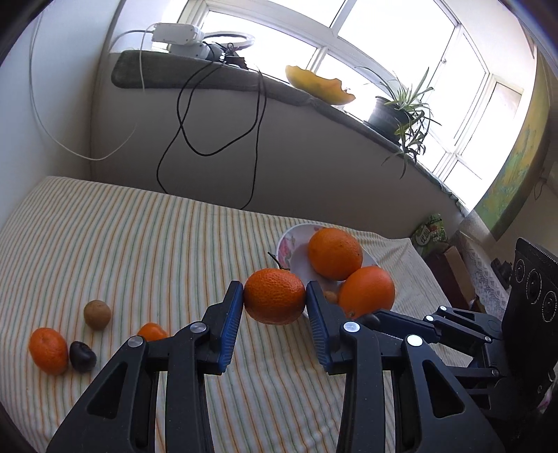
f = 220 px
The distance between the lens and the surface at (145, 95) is 297 mm.
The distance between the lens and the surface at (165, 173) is 427 mm.
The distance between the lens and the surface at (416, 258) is 438 mm.
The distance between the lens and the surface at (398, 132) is 440 mm.
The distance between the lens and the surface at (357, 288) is 203 mm.
